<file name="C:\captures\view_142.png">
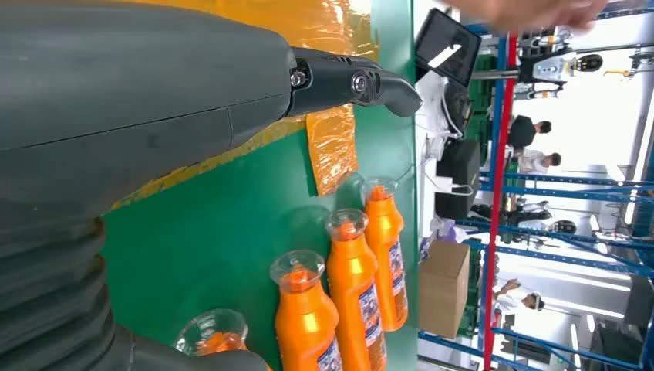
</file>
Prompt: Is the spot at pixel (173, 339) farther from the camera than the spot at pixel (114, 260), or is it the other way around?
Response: the spot at pixel (173, 339)

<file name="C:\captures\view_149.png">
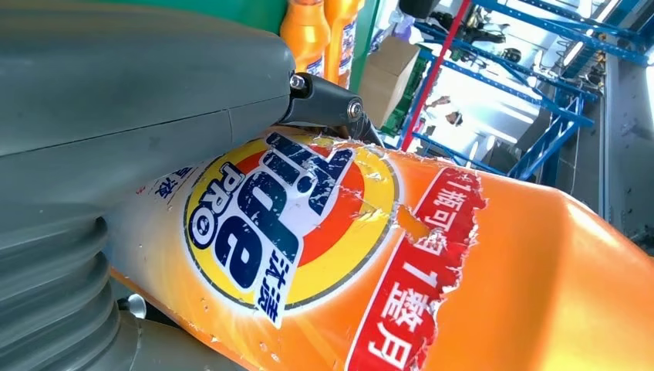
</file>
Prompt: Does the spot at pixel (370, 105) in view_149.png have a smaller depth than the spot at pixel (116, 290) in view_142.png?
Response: nope

